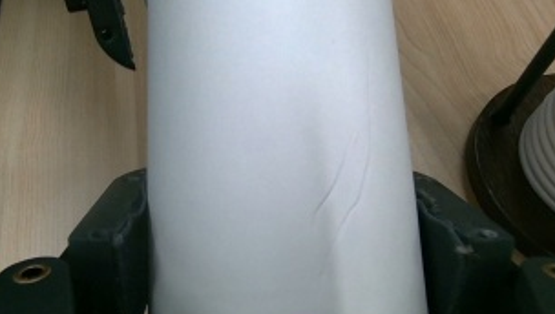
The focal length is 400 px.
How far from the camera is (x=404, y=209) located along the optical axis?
0.08m

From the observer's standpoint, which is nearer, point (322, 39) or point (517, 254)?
point (322, 39)

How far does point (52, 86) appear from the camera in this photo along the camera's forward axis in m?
0.22

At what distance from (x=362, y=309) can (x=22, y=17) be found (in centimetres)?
29.2

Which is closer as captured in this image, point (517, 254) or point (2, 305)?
point (2, 305)

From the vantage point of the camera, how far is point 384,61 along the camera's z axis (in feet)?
0.28

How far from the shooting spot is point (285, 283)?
0.07 metres

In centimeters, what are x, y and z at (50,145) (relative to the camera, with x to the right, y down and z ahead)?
(-12.2, -0.7, 20.2)

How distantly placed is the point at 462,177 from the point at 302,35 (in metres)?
0.14

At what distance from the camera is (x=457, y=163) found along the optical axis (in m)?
0.20

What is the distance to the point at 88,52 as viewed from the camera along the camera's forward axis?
0.781 ft

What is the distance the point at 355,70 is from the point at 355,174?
21 millimetres

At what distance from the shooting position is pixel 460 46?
237 millimetres

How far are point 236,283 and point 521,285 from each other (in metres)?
0.05

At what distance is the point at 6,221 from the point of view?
179 millimetres

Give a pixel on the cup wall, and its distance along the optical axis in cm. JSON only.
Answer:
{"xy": [282, 139], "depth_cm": 7.5}

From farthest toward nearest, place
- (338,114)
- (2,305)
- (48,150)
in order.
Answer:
(48,150) > (338,114) > (2,305)

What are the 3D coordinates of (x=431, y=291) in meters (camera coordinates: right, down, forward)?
(0.030, 0.027, 0.080)
